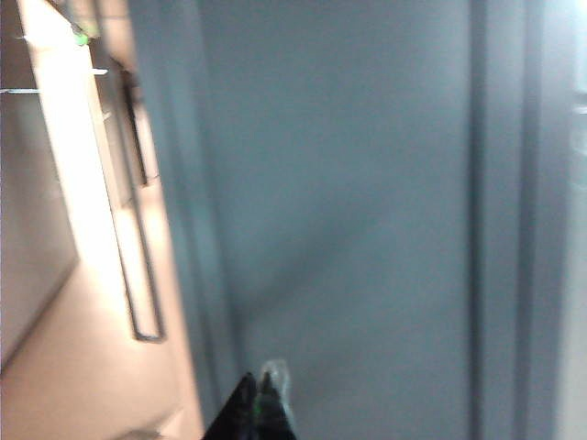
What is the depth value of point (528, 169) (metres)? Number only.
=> 0.273
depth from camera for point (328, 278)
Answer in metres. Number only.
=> 0.337
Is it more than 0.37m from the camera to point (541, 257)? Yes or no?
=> No
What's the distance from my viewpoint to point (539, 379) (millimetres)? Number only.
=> 300
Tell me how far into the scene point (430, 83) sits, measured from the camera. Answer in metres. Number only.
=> 0.288
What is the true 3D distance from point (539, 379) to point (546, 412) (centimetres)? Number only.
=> 2.9
